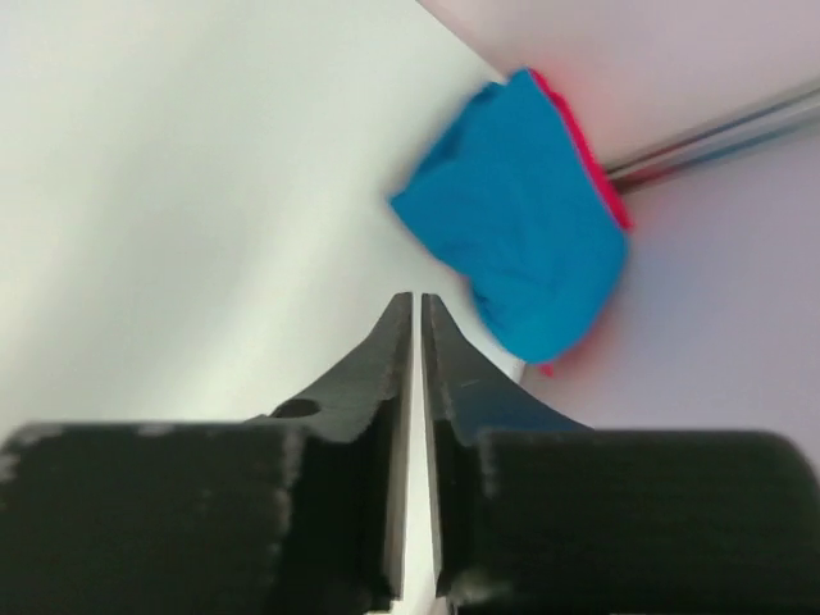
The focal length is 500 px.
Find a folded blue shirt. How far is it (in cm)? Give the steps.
Location: (519, 245)
Edge pixels: (451, 122), (602, 308)
Apparent span = √((602 - 451)² + (308 - 122)²) = 240 px
Actual span ≈ 23.8 cm
Depth = focal length × actual span / apparent span = 500 × 23.8 / 240 = 49.6 cm
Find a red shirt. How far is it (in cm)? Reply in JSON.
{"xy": [602, 191], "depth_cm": 49.9}
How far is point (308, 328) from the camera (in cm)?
40.0
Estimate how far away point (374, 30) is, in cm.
47.4
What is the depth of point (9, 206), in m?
0.323
